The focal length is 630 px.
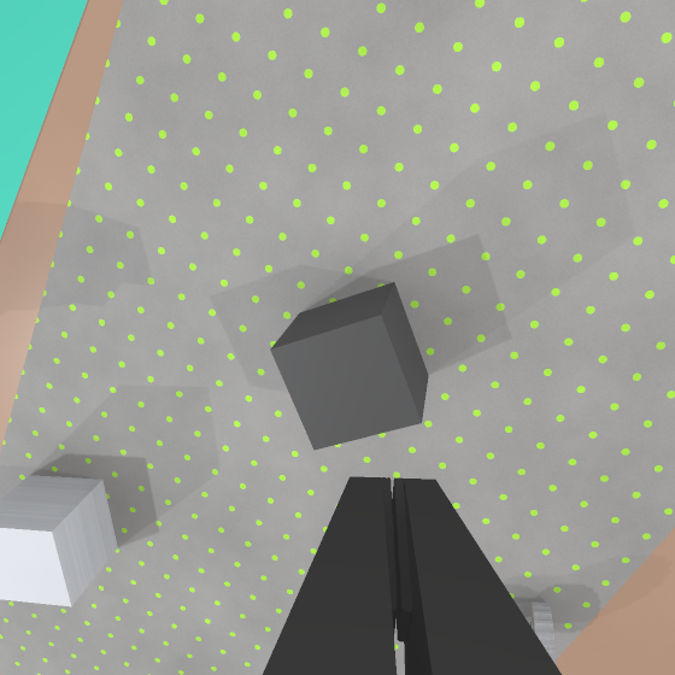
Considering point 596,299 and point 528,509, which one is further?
point 528,509

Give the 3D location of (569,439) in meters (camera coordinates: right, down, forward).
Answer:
(0.101, 0.044, 0.273)

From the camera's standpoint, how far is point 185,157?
0.26 m

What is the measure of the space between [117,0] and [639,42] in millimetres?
196

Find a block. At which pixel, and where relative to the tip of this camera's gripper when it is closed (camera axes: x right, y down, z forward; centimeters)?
(53,539), offset (-14.4, 6.2, 16.2)

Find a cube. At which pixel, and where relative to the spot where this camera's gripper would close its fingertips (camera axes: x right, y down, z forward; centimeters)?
(353, 368), offset (-0.5, -2.1, 10.2)

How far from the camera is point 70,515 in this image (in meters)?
0.30

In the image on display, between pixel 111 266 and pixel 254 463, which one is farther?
pixel 254 463

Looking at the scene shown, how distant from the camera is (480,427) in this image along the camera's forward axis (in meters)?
0.28

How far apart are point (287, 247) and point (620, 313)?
139 millimetres

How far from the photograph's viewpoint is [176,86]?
0.830 feet

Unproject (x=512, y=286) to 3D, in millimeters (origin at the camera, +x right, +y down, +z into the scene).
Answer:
(71, -21, 255)

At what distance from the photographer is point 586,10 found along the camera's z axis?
217 millimetres

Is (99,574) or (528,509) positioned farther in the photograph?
(99,574)

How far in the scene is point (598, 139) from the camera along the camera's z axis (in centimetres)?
23.0

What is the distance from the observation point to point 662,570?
28.7 centimetres

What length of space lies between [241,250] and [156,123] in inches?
2.45

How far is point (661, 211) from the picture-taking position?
23.5 centimetres

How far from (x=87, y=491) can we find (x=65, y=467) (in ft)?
0.07
